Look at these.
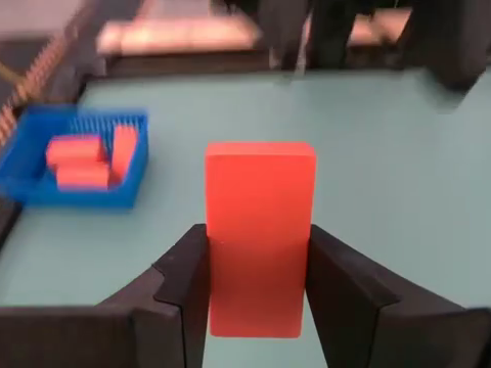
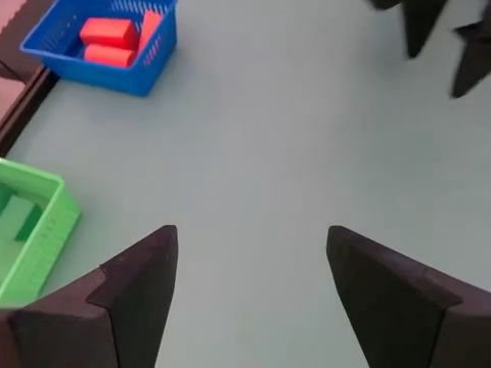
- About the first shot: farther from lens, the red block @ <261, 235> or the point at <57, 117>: the point at <57, 117>
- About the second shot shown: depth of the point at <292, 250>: 11 inches
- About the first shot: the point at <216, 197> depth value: 4 inches
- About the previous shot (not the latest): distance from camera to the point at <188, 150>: 16 inches
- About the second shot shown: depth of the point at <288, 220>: 12 inches
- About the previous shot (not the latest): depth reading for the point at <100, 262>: 13 inches
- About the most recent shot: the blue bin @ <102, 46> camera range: 15 inches
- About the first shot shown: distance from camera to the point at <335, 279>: 3 inches
